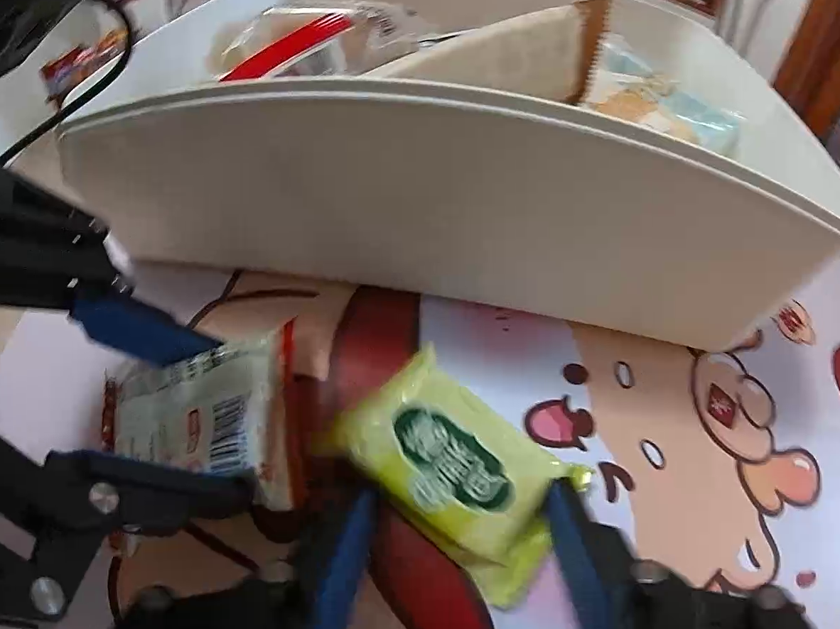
Query: Would you say the yellow-green packet at (468, 477) is wider than 2 cm? Answer yes or no.
Result: yes
Query: What is the maximum extent of the yellow-green packet at (468, 477) in cm?
Result: 5.7 cm
Query: Please estimate how far the beige snack packet at (539, 54) lies from the yellow-green packet at (468, 477). Answer in cm.
Result: 14.1 cm
